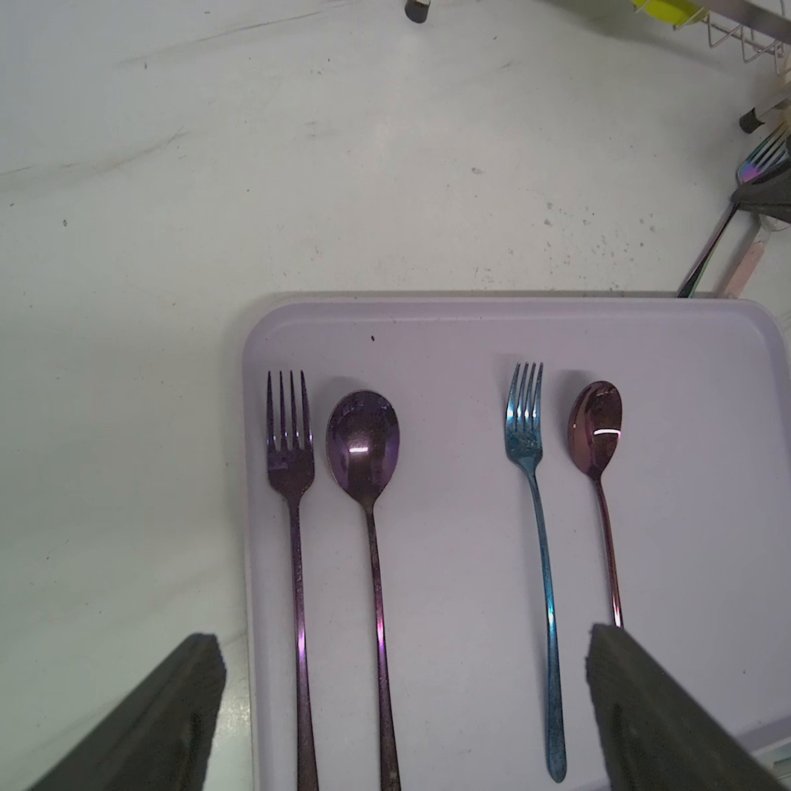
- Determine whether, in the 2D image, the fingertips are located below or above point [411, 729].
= above
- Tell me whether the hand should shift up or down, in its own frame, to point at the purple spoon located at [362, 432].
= down
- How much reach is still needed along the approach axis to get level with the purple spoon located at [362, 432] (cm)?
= 13.2
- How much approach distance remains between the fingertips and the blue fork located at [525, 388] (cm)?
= 18.6
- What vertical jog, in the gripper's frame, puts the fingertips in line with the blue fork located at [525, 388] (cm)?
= down by 3.5
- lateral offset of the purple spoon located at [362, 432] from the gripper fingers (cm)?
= left by 0.5
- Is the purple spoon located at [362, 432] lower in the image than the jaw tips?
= no
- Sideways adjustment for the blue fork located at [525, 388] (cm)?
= right by 9.6
